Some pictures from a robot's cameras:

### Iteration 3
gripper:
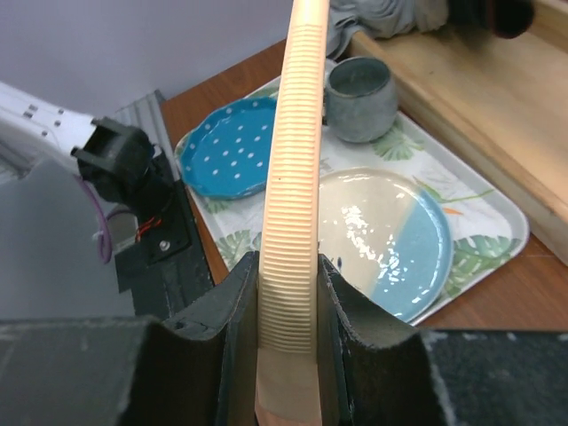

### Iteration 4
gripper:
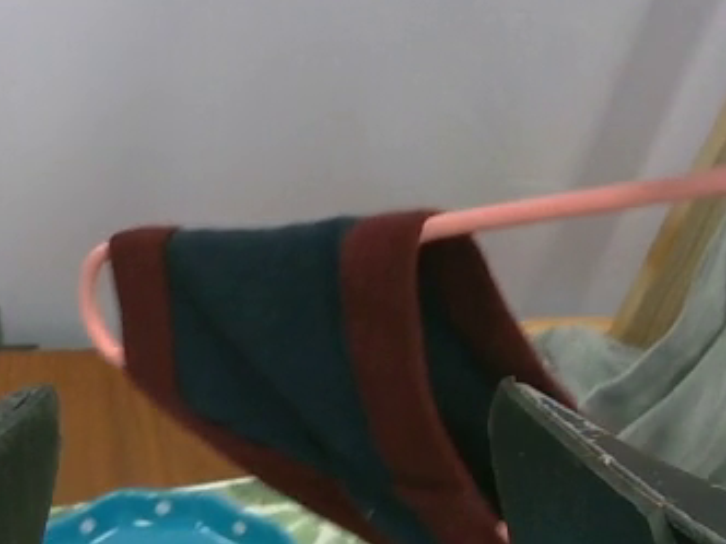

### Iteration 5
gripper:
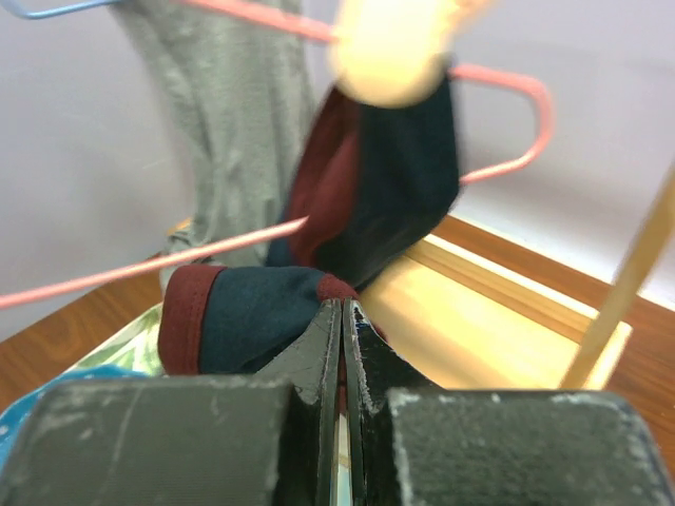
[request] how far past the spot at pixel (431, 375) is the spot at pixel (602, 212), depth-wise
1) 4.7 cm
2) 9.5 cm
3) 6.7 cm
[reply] 2
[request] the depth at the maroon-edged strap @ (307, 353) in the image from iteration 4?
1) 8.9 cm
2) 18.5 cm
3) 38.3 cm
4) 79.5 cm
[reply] 2
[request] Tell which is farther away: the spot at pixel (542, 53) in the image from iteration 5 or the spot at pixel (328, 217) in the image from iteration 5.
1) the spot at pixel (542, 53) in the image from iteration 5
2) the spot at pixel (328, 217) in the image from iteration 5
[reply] 1
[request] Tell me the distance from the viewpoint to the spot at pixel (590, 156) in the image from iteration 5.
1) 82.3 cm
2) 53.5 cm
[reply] 2
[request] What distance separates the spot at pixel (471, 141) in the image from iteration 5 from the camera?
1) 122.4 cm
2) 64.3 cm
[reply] 2
